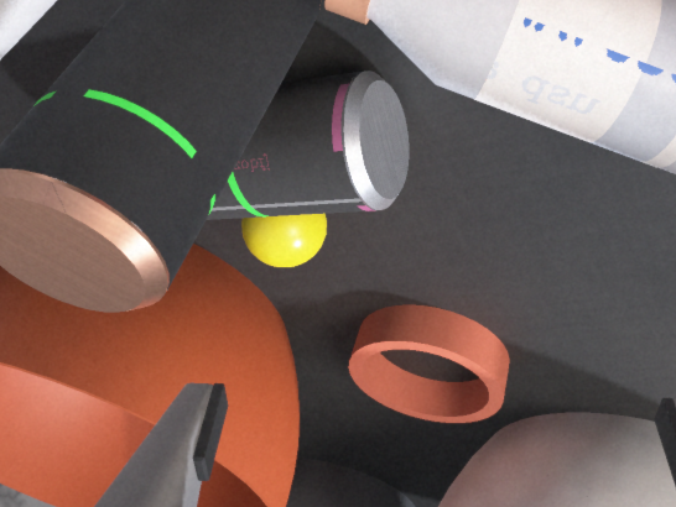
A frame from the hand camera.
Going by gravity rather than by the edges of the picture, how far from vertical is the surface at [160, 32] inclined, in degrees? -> 0
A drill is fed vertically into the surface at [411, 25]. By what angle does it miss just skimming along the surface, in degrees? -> 65
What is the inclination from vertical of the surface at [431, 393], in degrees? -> 0
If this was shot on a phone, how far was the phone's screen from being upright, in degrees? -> 35
